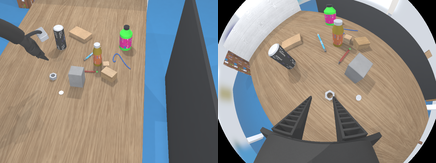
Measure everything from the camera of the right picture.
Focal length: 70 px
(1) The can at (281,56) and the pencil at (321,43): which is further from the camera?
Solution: the pencil
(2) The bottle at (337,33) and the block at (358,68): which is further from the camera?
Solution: the bottle
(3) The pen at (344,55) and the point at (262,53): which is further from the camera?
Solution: the point at (262,53)
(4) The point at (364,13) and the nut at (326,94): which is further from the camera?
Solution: the point at (364,13)
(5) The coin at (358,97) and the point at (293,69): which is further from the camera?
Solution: the point at (293,69)
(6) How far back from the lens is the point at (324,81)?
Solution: 271 millimetres
